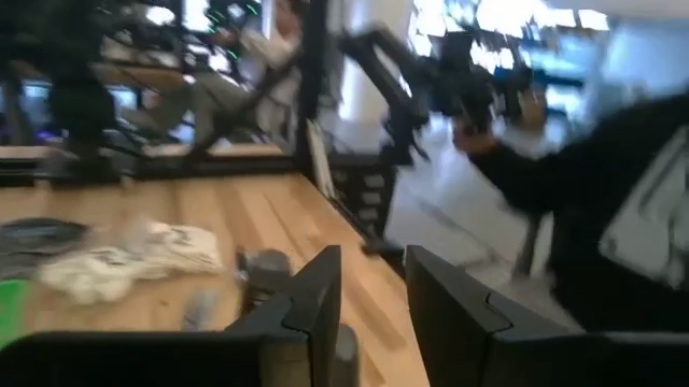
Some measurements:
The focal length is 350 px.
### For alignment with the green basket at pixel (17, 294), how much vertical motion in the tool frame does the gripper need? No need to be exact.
down 10 cm

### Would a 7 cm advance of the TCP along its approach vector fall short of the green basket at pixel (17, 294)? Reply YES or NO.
YES

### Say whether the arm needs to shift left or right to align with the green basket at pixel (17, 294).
left

